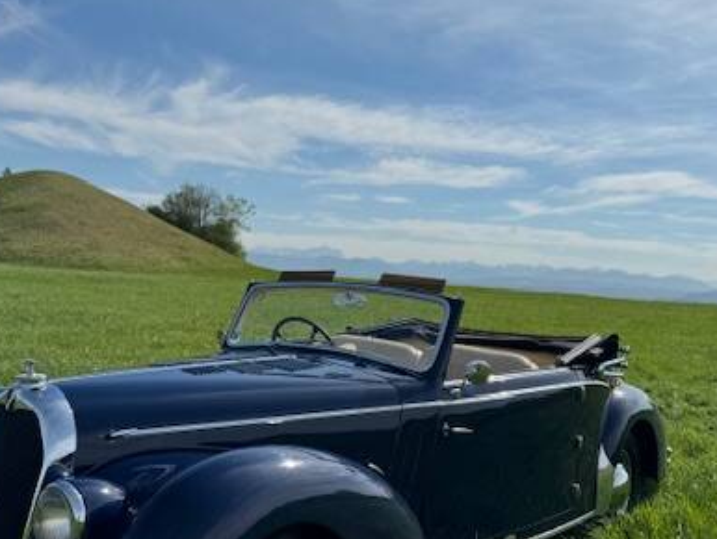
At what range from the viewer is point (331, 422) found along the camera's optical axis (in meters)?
3.42

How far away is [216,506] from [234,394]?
2.74 feet

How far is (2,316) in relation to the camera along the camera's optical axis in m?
17.3

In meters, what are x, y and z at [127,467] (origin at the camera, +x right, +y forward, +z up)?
(-0.82, 2.90, -0.70)

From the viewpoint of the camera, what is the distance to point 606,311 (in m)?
37.2

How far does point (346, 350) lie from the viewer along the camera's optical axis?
4.15 meters

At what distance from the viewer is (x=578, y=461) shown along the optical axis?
4.89 meters

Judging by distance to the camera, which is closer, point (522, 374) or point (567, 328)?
point (522, 374)

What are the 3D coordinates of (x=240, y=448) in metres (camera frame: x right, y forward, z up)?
(-0.43, 3.01, -0.66)

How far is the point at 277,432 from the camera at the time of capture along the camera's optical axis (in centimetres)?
329

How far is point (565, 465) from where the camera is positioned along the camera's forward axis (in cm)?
474

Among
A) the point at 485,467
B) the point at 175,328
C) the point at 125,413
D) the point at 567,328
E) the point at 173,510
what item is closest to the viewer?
the point at 173,510

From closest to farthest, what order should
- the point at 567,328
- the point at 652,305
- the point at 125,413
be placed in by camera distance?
1. the point at 125,413
2. the point at 567,328
3. the point at 652,305

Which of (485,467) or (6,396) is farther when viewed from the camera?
(485,467)

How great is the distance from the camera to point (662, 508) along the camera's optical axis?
5603 mm

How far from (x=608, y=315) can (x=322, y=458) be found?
32.8m

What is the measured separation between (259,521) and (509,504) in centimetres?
203

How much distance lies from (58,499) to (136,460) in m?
0.39

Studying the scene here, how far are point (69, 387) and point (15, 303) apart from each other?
63.8 ft

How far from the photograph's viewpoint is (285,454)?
291cm

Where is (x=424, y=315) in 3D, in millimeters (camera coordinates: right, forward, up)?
(322, 4174, -229)

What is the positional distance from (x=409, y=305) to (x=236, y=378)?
107 centimetres

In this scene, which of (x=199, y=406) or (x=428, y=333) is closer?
(x=199, y=406)
